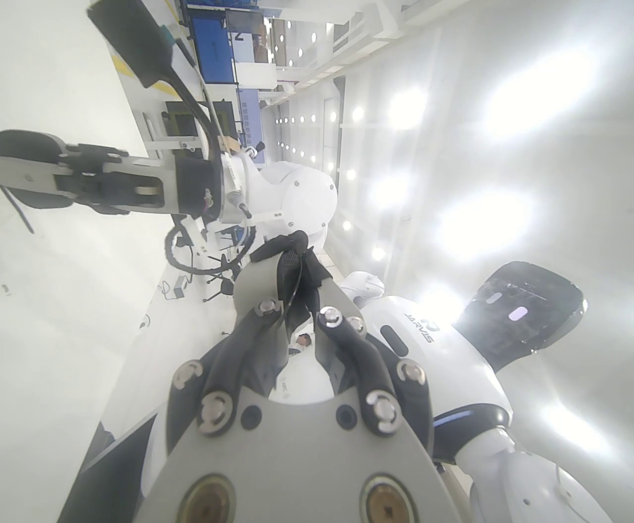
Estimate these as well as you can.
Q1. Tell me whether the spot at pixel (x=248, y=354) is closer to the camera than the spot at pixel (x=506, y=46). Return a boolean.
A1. True

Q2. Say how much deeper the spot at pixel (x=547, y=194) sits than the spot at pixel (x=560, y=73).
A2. Around 0.36 m

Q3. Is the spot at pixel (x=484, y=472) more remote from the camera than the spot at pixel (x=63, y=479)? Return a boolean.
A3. True

